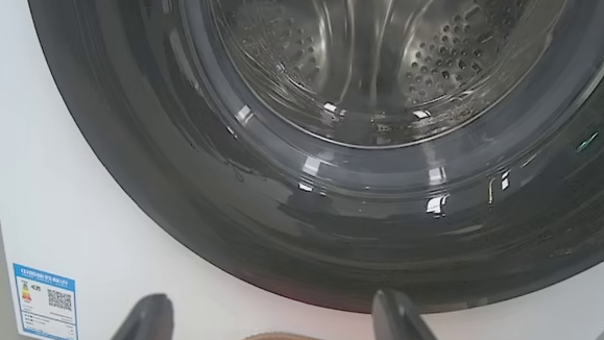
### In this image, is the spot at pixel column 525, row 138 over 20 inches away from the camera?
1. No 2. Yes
1. No

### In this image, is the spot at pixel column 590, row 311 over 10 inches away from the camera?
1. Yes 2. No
1. Yes

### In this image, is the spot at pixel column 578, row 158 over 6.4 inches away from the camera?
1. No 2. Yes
2. Yes

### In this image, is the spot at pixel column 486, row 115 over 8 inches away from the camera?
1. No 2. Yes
2. Yes

